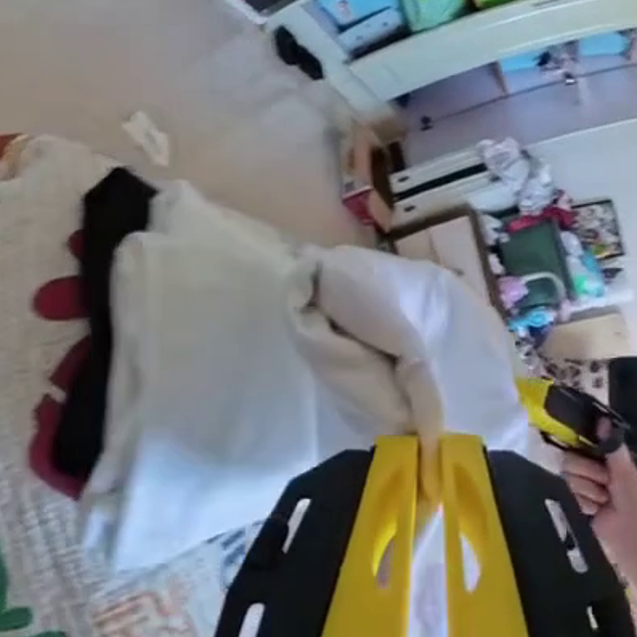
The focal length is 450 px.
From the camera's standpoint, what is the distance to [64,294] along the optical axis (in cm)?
37.4

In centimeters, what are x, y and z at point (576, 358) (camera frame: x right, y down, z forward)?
(131.9, 16.5, 205.2)

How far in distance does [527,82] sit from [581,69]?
1.132 ft

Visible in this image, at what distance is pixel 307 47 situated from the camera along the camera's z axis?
2.011 metres

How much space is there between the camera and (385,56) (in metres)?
2.063

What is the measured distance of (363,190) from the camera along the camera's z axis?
1.958 metres

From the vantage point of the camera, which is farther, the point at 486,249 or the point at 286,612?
the point at 486,249

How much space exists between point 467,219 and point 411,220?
293 mm

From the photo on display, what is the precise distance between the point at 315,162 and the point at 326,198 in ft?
0.527

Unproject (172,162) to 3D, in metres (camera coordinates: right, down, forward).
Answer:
(-0.403, -0.425, 1.200)

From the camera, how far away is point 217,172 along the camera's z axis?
1.350 meters

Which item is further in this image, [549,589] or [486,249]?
[486,249]

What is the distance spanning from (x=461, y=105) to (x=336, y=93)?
2.804 ft

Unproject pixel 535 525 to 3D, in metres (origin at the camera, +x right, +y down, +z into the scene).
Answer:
(0.042, 0.040, 0.075)

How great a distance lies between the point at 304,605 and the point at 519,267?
2228 mm

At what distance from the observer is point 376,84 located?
227.0cm

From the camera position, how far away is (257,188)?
150.7cm

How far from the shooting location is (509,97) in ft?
8.051

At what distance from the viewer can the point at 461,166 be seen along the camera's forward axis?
2079 millimetres

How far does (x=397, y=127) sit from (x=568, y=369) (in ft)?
5.813
